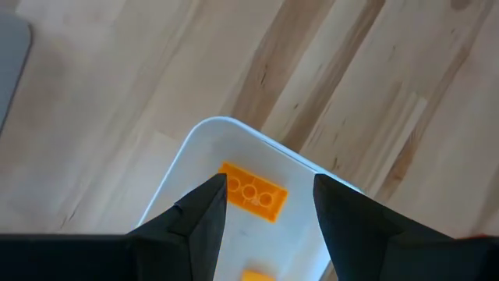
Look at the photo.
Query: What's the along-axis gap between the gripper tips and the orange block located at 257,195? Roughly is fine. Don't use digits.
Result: ten centimetres
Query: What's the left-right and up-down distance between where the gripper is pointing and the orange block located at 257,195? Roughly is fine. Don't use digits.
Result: zero centimetres left, seven centimetres down
